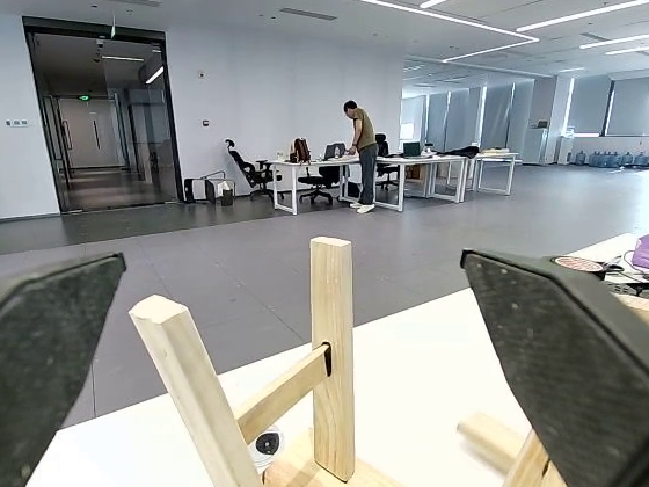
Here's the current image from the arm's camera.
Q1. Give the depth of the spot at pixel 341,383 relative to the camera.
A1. roughly 26.6 cm

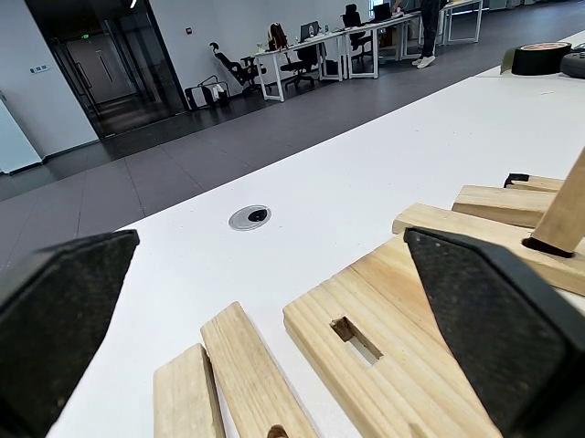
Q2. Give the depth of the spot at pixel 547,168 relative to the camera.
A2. roughly 34.7 cm

